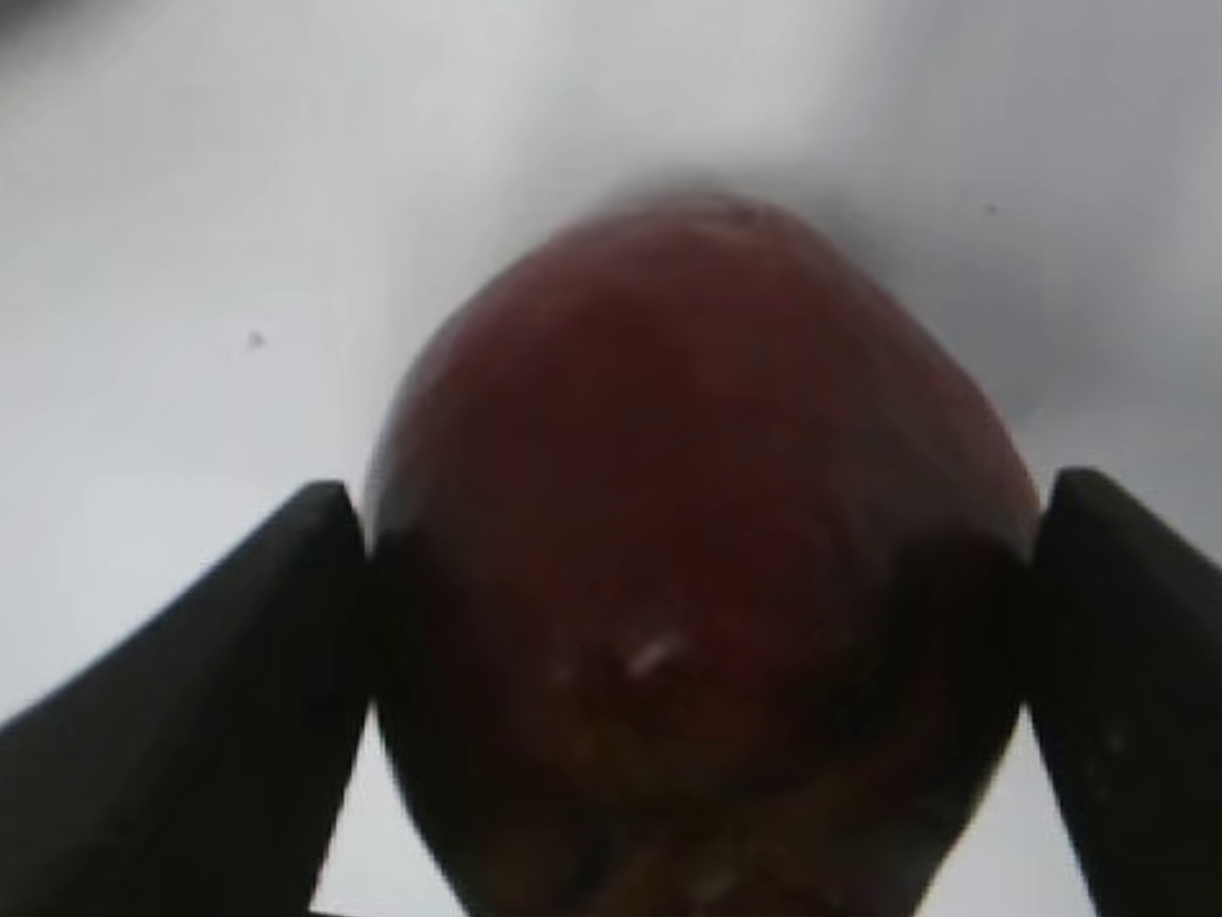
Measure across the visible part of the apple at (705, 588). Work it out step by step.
Physical size ≈ 6.0 cm
Endpoints: (378, 588), (1025, 588)
Apparent size = 1025 - 378 = 647 px
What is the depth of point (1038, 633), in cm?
11.9
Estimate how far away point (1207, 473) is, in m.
0.18
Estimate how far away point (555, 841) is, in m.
0.10
